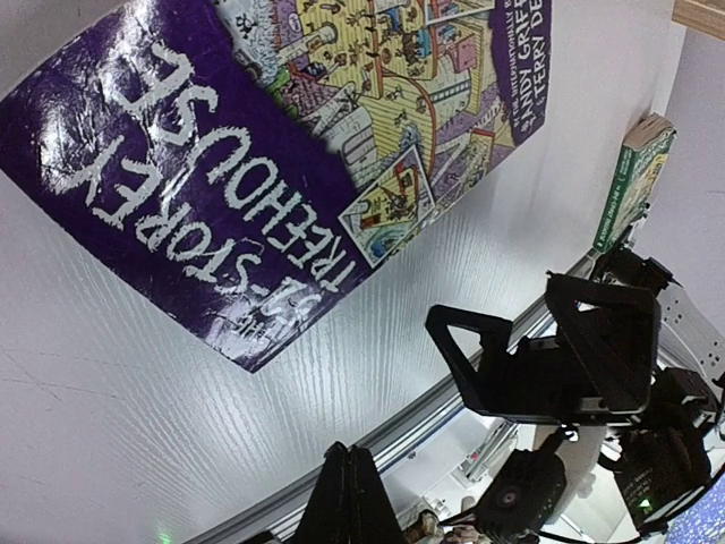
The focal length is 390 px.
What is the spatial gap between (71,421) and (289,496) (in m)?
0.230

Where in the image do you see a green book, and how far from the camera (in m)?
(634,181), 0.428 m

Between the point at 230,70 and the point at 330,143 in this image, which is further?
the point at 330,143

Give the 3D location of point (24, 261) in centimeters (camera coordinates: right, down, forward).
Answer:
(-9.8, -0.1, 8.6)

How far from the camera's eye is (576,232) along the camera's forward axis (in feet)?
1.358

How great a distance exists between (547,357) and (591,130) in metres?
0.219

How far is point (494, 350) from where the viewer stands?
0.795 ft

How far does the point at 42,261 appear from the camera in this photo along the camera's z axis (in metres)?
0.090

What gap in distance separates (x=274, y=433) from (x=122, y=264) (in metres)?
0.177

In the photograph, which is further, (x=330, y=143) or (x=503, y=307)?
(x=503, y=307)

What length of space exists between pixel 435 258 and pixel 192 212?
16.5cm

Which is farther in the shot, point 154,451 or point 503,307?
point 503,307

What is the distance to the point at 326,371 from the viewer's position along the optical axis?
22.1cm

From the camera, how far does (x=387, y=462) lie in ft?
1.248

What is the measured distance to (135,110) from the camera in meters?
0.067

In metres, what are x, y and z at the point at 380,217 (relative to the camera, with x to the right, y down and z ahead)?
(0.010, -0.018, 0.141)

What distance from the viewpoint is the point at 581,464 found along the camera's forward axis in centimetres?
19.1

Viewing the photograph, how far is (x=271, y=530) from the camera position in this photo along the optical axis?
0.292 meters
